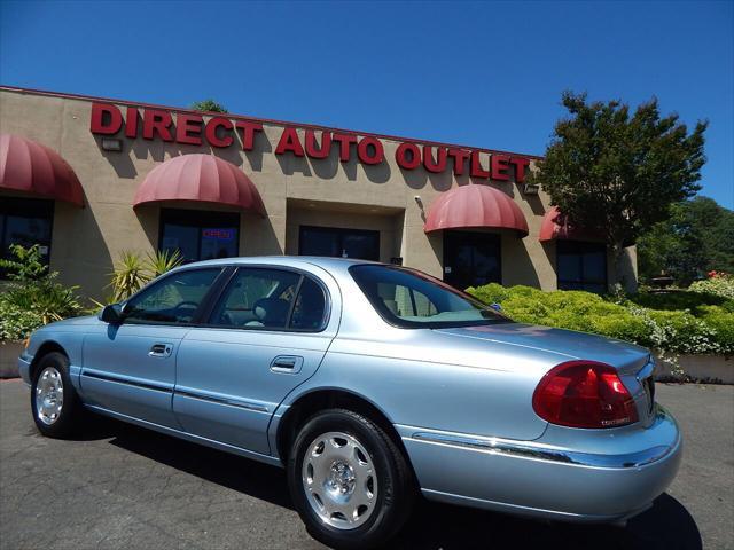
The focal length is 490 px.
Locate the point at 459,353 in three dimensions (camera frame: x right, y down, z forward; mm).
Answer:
(442, 376, 2359)

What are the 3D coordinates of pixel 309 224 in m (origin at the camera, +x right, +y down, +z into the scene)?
(-1.66, -1.46, 14.12)

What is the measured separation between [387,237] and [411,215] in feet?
4.22

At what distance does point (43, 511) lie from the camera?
118 inches

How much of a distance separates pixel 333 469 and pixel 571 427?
1.22 m

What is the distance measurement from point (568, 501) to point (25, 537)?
283 centimetres

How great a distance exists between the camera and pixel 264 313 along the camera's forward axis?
10.5 feet

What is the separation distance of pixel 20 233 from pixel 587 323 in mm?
12445

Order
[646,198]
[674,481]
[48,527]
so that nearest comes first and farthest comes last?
[48,527], [674,481], [646,198]

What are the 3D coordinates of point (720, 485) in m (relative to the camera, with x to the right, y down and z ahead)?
(2.71, 1.61, 3.77)

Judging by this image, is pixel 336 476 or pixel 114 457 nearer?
pixel 336 476

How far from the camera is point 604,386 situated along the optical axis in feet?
7.17

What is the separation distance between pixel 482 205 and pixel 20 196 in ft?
36.5

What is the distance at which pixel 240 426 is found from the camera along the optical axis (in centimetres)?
296

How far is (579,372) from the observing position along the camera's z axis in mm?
2168

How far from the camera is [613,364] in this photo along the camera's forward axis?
2.26m

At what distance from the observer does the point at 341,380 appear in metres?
2.58

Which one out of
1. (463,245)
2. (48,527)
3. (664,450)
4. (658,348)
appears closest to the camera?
(664,450)

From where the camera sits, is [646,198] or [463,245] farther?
[463,245]

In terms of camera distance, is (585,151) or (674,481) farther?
(585,151)

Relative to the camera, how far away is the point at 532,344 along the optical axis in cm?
239

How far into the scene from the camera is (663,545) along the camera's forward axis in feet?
9.02

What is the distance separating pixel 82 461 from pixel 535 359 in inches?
138
